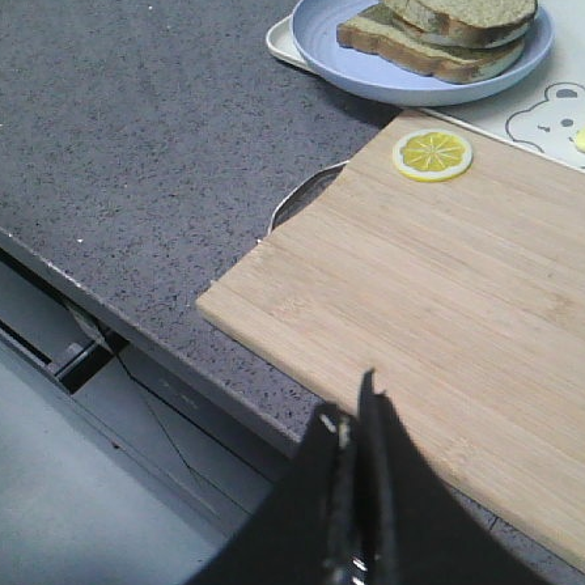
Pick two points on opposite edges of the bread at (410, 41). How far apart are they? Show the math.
True span ≈ 14.9 cm
Endpoints: (341, 24), (507, 66)
Span in the image = √((507 − 341)² + (66 − 24)²) = 171 px
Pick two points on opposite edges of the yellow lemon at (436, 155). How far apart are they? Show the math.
True span ≈ 5.6 cm
Endpoints: (393, 155), (471, 155)
Span in the image = 471 − 393 = 78 px
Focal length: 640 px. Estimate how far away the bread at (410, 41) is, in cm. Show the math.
Depth = focal length × true span / span in the image = 640 × 14.9 / 171 = 55.8 cm
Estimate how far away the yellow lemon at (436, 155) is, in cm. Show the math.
Depth = focal length × true span / span in the image = 640 × 5.6 / 78 = 45.9 cm
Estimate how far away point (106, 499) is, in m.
1.19
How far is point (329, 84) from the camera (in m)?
0.57
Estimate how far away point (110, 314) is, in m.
0.43
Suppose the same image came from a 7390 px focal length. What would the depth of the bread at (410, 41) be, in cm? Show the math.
Depth = focal length × true span / span in the image = 7390 × 14.9 / 171 = 643.9 cm
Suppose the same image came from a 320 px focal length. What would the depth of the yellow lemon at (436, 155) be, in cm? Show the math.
Depth = focal length × true span / span in the image = 320 × 5.6 / 78 = 23.0 cm
